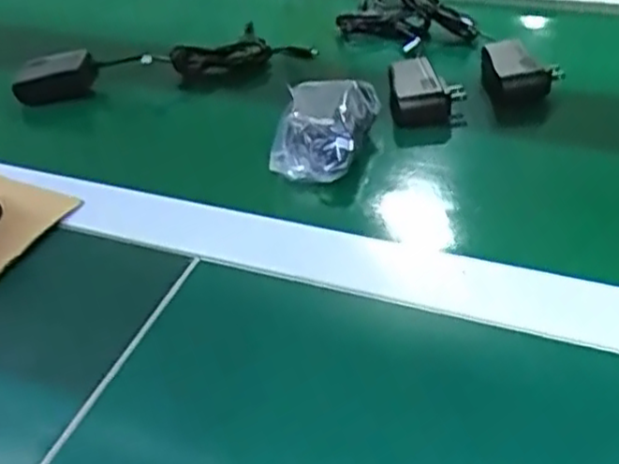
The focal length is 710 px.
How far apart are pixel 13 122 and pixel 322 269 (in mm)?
415

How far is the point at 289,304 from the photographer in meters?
0.438

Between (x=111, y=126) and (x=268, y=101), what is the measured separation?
16.1cm

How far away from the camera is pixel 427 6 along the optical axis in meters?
0.680

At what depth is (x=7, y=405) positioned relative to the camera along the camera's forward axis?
40.0 centimetres

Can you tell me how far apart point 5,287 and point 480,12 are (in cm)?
47.5

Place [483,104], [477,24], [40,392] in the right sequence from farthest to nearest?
[477,24], [483,104], [40,392]

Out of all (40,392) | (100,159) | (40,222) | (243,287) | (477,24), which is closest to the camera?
(40,392)

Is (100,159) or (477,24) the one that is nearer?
(477,24)

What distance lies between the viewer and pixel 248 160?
83.3 cm

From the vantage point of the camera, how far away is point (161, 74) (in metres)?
0.675

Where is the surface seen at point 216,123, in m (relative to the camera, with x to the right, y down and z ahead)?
(-0.097, -0.114, 0.746)

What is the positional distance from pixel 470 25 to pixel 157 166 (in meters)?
0.380

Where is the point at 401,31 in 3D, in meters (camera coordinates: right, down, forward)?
(0.090, -0.197, 0.691)

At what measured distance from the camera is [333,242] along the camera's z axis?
488mm

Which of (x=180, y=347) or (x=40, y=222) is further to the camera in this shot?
(x=40, y=222)

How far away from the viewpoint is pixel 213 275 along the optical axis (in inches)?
18.03

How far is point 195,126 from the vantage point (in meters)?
0.748

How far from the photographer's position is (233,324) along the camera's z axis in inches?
17.49

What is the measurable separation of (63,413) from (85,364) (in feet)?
0.109

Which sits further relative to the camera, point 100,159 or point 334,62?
point 100,159

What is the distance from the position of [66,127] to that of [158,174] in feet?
0.470

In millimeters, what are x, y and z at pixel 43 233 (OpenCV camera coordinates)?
(-187, 1, 507)
